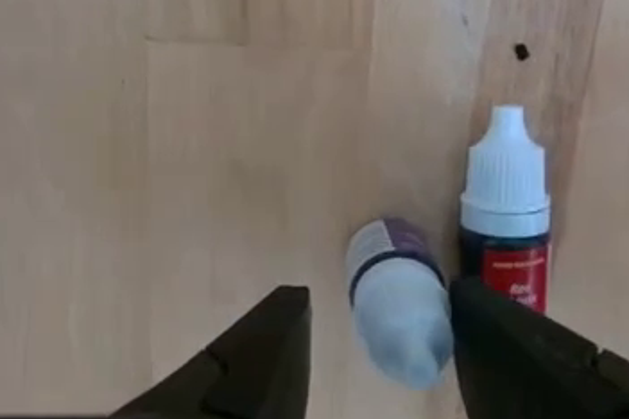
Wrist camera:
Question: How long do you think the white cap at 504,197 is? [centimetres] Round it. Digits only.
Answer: 3

